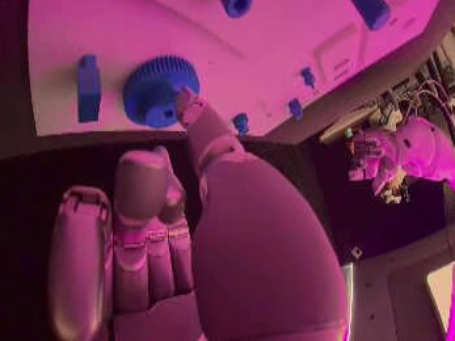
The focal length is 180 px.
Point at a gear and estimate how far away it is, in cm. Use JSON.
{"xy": [161, 89], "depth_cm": 11.0}
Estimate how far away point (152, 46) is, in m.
0.093
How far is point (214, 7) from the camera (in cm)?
7.1
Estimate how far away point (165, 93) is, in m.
0.112
